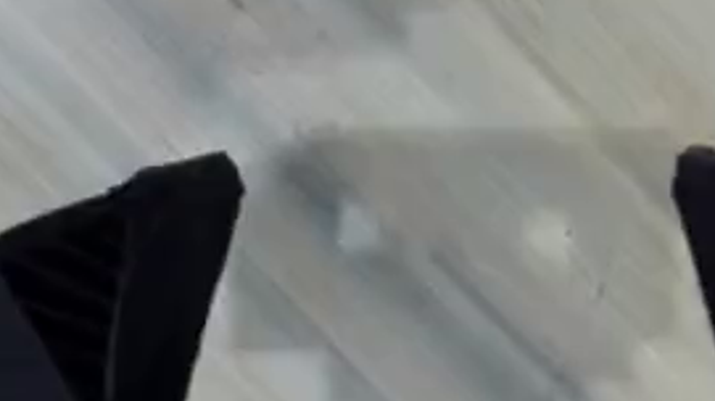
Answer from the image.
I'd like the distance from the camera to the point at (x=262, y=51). 0.411 m
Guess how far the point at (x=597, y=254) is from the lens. 0.426 m
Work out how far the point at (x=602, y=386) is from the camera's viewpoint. 0.434 m
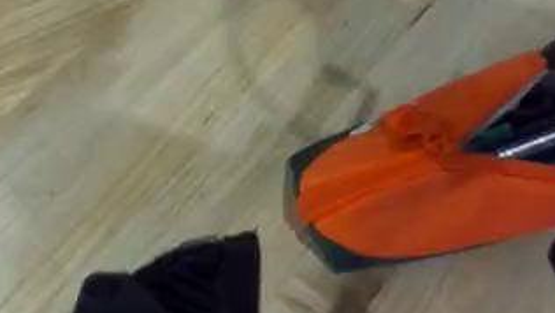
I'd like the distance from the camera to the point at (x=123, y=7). 0.400 m
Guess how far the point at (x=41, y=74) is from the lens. 0.370 m
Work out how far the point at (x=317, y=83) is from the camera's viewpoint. 0.418 m
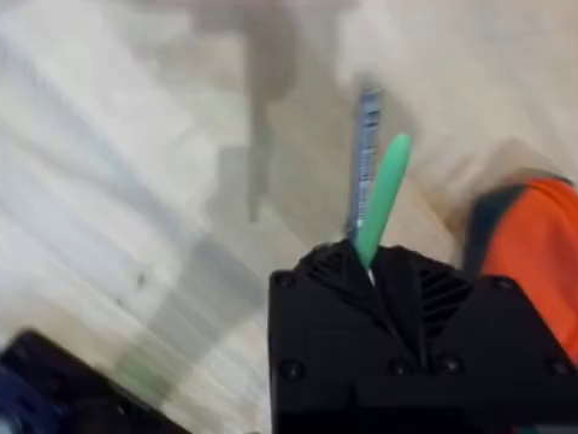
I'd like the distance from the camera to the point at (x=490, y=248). 0.333 m
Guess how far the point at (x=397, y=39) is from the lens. 0.294 m
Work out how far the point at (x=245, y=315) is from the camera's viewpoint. 0.358 m
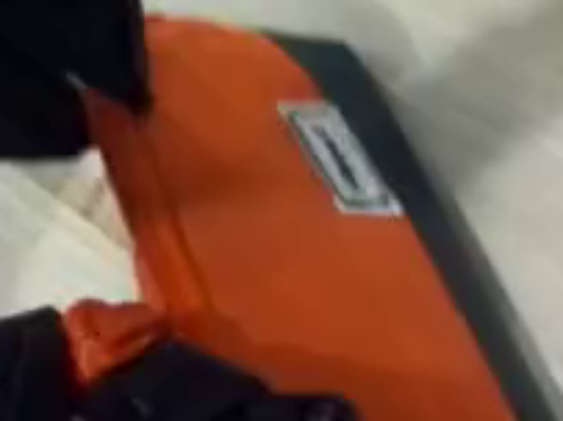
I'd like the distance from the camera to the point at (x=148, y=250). 0.223 m
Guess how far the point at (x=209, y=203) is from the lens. 0.233 m
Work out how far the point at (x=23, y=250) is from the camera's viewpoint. 0.364 m
